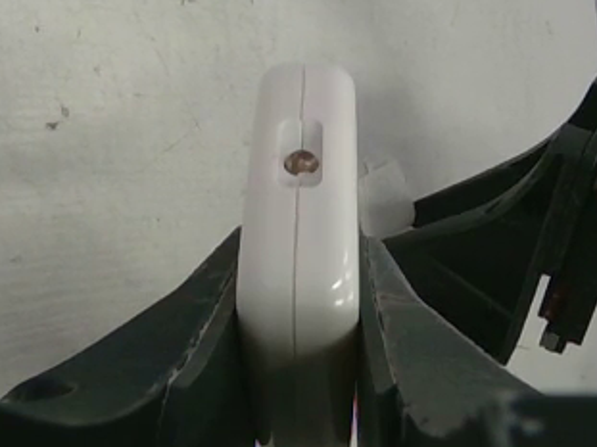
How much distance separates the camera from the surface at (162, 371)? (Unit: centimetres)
8.2 centimetres
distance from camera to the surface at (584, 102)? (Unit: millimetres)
327 millimetres
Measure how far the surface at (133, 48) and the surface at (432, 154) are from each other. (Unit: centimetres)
21.9 centimetres
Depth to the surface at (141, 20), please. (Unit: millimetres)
254 millimetres
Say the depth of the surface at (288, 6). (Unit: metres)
0.324 metres
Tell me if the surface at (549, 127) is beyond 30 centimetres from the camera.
Yes
